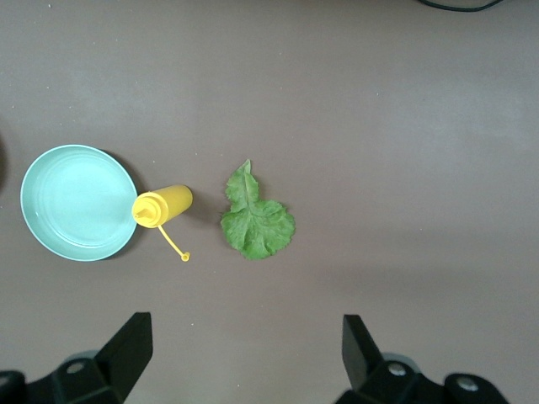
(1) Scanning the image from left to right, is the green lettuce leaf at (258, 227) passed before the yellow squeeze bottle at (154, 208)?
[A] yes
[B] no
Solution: B
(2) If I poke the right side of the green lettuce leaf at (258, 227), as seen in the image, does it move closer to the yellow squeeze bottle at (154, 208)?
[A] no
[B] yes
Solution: B
